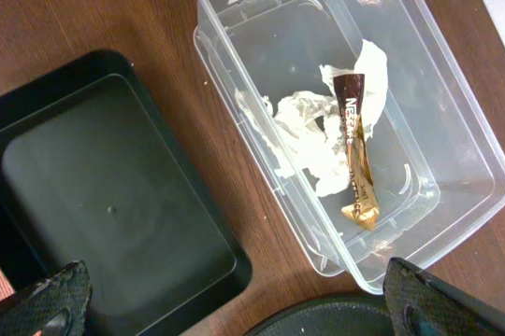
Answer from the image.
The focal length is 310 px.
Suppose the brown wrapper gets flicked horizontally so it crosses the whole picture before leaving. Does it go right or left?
left
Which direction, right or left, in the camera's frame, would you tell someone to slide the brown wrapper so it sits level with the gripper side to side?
left
